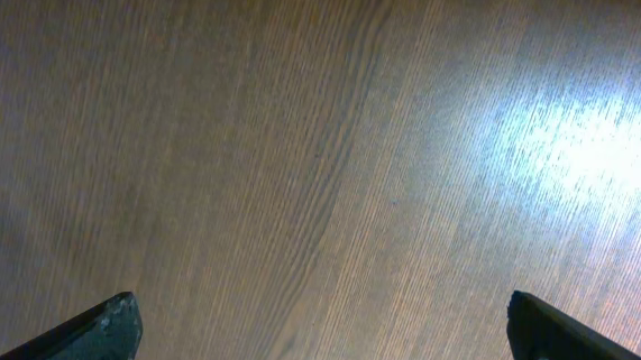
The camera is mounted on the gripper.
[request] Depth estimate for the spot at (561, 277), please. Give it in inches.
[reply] 11.9 in.
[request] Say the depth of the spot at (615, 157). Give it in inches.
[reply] 11.5 in.
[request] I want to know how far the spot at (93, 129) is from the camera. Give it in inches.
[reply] 10.7 in.
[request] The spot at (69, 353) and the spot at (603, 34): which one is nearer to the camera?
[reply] The spot at (69, 353).
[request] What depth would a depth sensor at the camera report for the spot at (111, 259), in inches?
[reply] 11.2 in.
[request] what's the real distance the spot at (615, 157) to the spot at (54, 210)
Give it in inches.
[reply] 17.5 in.
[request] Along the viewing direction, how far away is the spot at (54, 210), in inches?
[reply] 10.9 in.
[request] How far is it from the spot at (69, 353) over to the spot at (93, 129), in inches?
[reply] 9.8 in.
